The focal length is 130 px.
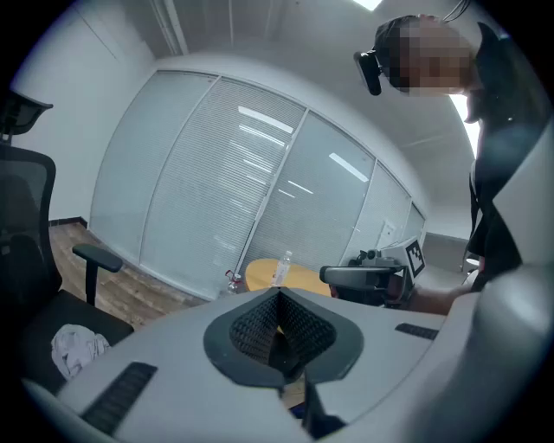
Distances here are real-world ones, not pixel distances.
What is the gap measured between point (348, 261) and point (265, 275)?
118.7 cm

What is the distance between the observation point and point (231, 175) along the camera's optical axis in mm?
1164

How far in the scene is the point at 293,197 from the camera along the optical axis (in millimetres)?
1288

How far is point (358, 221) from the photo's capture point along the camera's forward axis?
4.768 ft

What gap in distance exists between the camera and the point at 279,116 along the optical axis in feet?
3.869

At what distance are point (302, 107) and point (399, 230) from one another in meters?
2.235

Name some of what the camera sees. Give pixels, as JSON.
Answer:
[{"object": "garment", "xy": [78, 349]}]

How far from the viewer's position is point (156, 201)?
1034 millimetres

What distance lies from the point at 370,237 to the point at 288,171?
1.336m

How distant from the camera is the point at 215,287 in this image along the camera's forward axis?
1.246 metres

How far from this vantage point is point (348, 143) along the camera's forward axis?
1.334 metres

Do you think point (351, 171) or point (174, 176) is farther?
point (351, 171)

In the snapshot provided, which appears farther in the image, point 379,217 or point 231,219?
point 379,217

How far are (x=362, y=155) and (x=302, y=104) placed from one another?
961 mm

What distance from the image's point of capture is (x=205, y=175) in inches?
43.90

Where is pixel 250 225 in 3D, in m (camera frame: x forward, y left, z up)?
(1.250, 0.256, -0.004)

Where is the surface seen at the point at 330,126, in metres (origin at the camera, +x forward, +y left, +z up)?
(1.275, -0.627, 1.163)

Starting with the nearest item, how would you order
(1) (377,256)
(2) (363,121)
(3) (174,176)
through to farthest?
1. (1) (377,256)
2. (3) (174,176)
3. (2) (363,121)
